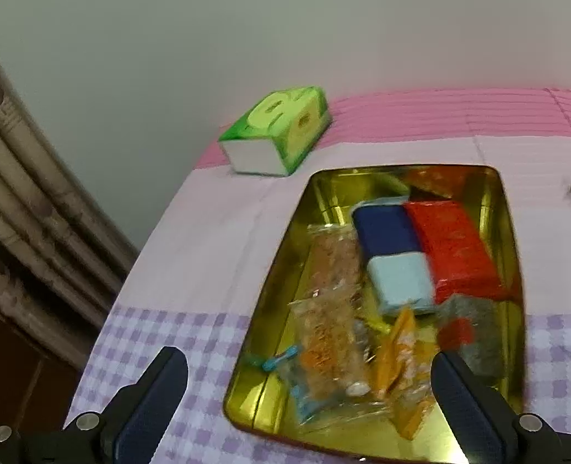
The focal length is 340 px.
Prompt: From where this photo was taken, how far away is the spot at (x=177, y=106)?
Response: 605 millimeters

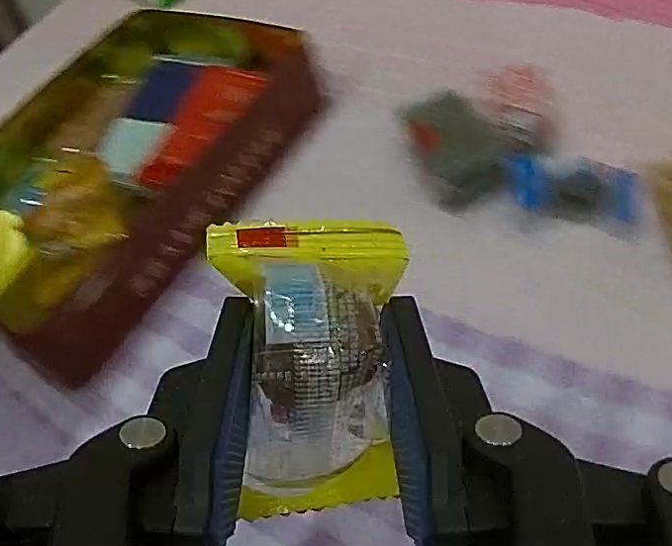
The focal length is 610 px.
Prompt: From where this photo was taken, how far away is the spot at (x=194, y=138)?
Response: 338 millimeters

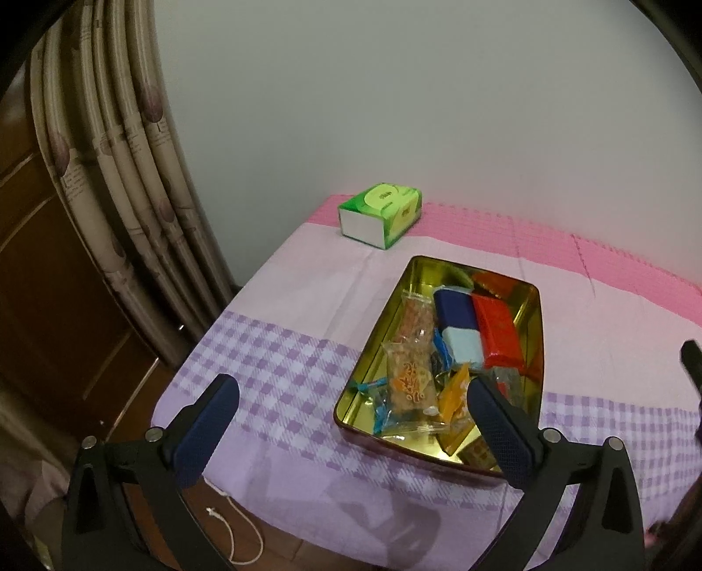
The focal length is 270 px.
Prompt: From where this photo was taken, how far away is the spot at (x=252, y=186)?
Response: 683 millimeters

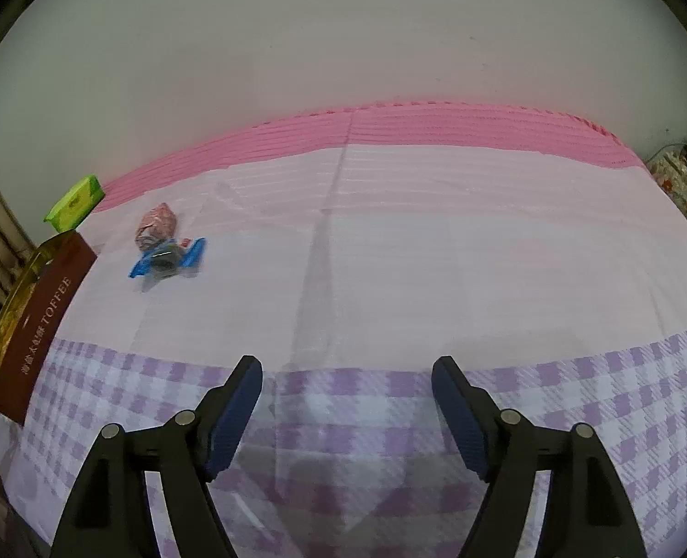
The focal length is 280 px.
Prompt: From where this photo was taken, how far away is the spot at (x=418, y=262)?
Response: 165 millimeters

